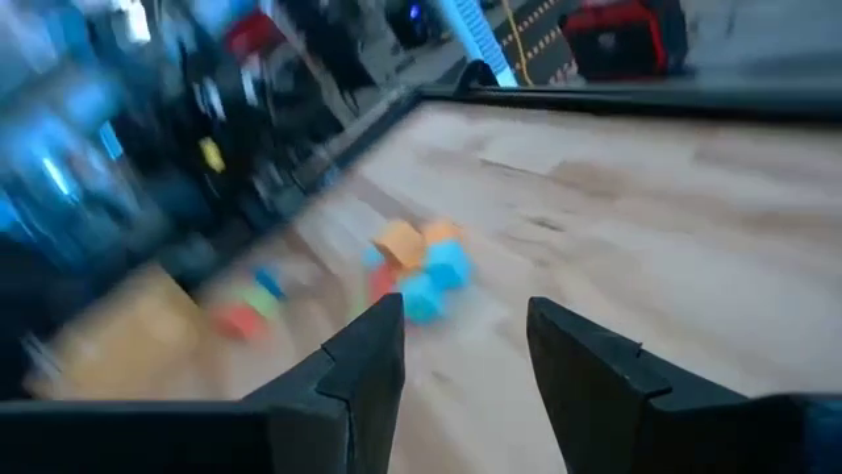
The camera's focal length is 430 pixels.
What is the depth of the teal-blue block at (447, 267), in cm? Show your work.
True span ≈ 4.3 cm
Endpoints: (447, 240), (447, 289)
Span in pixels = 289 - 240 = 49 px
Distance from the camera = focal length × true span / span in pixels = 430 × 4.3 / 49 = 37.7 cm
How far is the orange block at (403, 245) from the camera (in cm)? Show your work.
True span ≈ 3.7 cm
Endpoints: (388, 262), (416, 232)
Span in pixels = √((416 - 388)² + (262 - 232)²) = 41 px
Distance from the camera = focal length × true span / span in pixels = 430 × 3.7 / 41 = 38.8 cm
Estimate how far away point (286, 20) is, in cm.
409.2
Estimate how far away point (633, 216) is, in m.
0.325
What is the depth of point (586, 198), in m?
0.368
